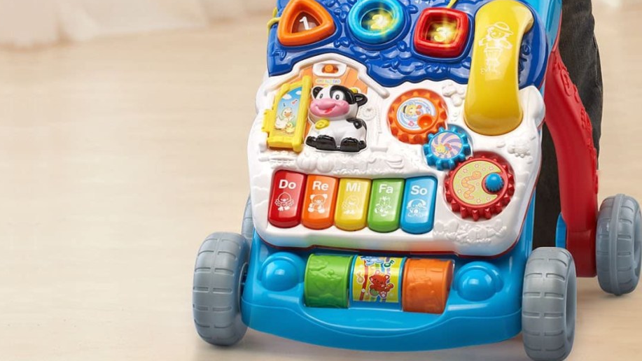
- Does a 0.14 feet opening suffice to grasp the cow figure @ (337, 119) across its width?
(A) No
(B) Yes
- A
- Tell me how far into the scene the cow figure @ (337, 119) sits, measured from the camera.
(A) 6 feet
(B) 4 feet
- A
- Could a parallel gripper set to 0.2 feet close around the yellow piano key @ (352, 203)?
(A) Yes
(B) No
- A
